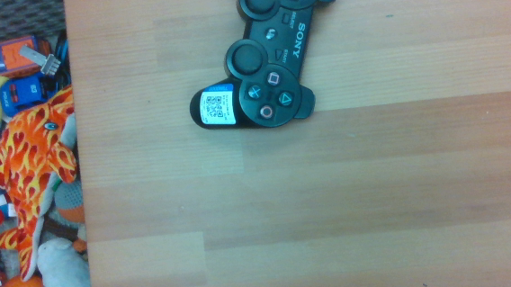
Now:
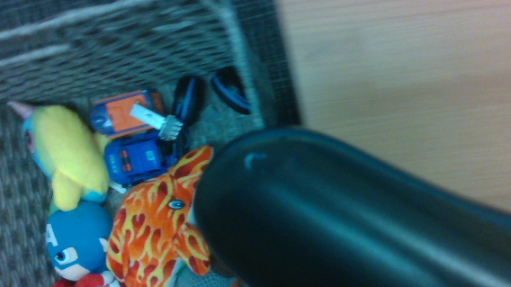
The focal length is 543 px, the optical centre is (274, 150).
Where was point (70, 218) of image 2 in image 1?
out of view
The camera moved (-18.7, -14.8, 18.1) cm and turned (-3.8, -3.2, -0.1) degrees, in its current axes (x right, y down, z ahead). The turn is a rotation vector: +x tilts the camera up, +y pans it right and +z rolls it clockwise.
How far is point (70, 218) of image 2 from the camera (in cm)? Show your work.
Match in image 1: out of view, so can't triangulate
Depth by eye ≈ 44.3 cm
